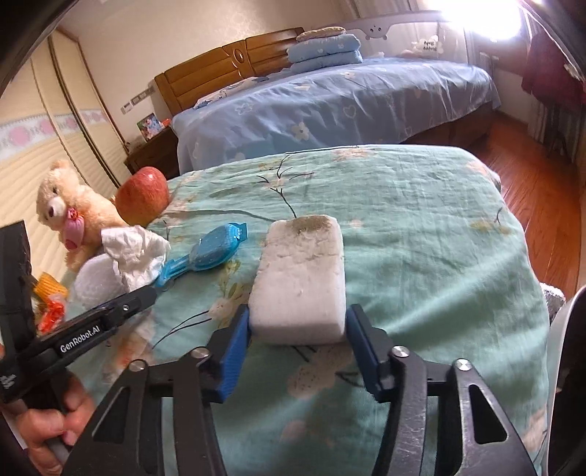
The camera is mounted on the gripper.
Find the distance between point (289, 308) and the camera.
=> 104 millimetres.
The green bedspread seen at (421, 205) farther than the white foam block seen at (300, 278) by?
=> 41 millimetres.
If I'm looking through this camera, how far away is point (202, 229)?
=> 222 millimetres.
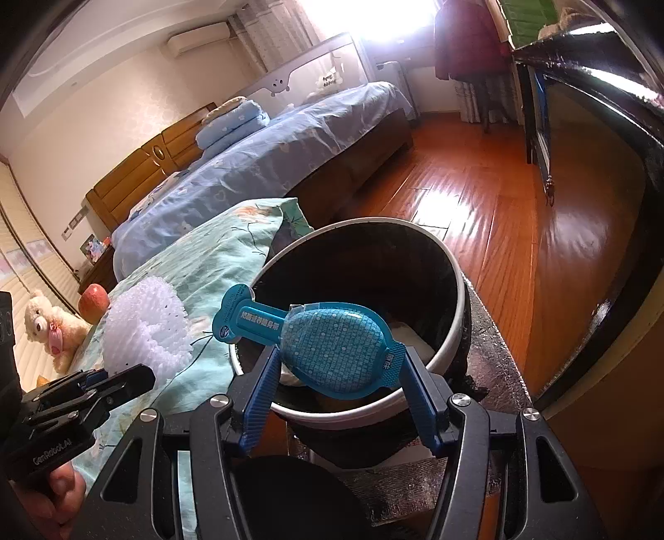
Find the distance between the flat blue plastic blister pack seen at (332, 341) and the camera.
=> 111 millimetres.
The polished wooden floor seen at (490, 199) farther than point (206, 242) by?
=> 565 millimetres.
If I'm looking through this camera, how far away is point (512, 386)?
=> 246 millimetres.
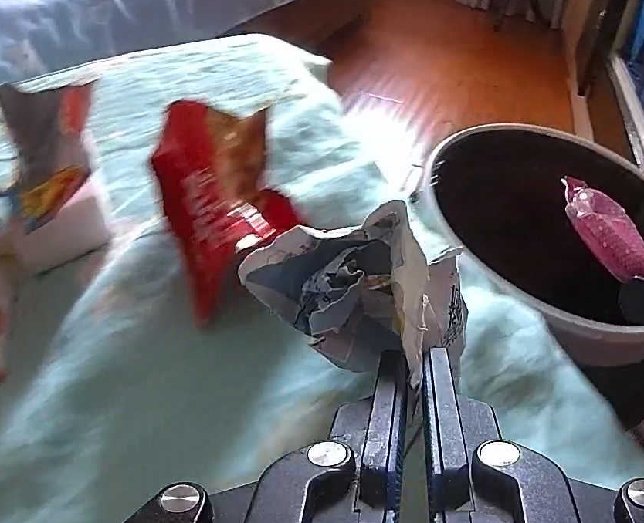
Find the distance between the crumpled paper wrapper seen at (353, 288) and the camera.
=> 121 millimetres.
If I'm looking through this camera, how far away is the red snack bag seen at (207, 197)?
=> 164 millimetres.
